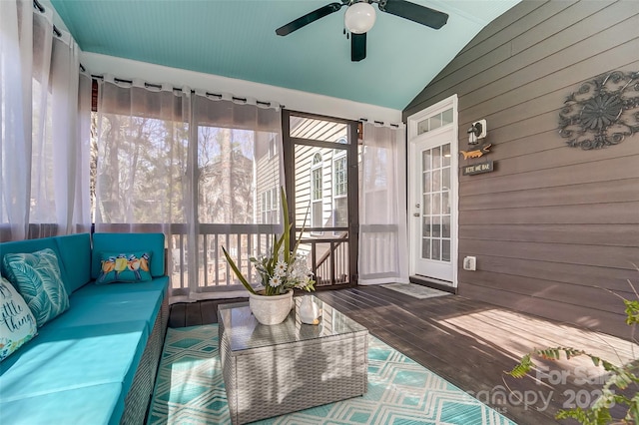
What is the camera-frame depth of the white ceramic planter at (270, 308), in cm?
161.6
